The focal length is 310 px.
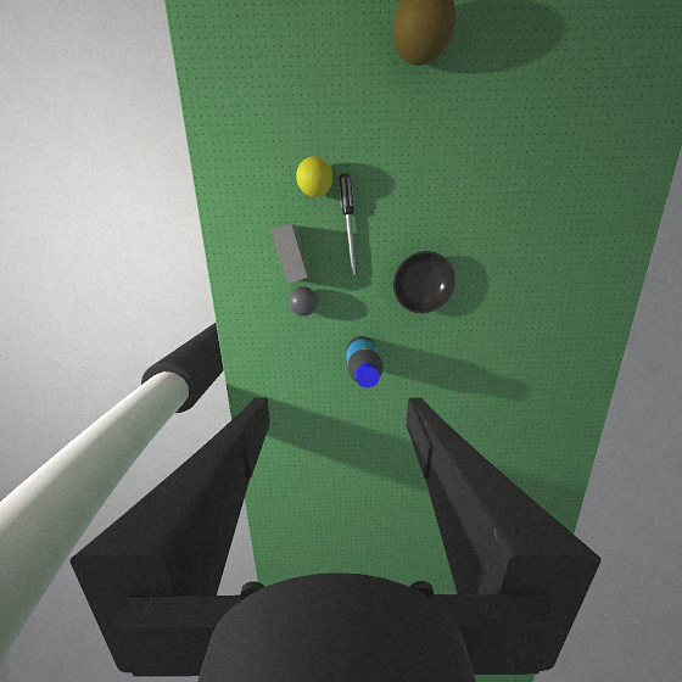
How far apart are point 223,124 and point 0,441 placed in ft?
5.79

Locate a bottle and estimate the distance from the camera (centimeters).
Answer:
(364, 362), 40.5 centimeters

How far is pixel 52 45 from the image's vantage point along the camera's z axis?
0.91m

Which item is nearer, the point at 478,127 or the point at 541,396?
the point at 478,127

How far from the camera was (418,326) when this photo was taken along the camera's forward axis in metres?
0.48

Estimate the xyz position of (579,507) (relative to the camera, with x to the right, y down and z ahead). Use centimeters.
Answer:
(47.0, 32.8, 60.3)

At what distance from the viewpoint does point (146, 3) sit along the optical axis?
879mm

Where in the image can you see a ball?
[302,301]

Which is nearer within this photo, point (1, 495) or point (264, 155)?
point (264, 155)

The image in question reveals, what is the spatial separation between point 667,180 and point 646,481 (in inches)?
66.78

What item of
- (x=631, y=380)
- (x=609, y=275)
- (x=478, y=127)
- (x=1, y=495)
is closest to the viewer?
(x=478, y=127)

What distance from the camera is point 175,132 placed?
3.210 feet

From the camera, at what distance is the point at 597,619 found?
176.4 centimetres

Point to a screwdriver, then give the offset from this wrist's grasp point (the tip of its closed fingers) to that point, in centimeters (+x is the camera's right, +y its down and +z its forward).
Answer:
(347, 212), offset (1.1, -21.0, 25.6)

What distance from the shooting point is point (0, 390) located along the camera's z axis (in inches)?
49.03

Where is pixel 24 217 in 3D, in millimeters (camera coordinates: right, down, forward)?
(-1084, -424, 1047)

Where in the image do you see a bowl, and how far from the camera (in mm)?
[424, 281], 455 mm

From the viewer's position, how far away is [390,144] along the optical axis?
40.2 centimetres

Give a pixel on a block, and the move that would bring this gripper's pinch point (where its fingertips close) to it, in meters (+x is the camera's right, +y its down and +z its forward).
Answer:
(290, 252), offset (-0.065, -0.152, 0.245)

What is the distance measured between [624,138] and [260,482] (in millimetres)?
768

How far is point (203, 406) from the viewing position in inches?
50.63

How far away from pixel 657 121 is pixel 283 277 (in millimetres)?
538
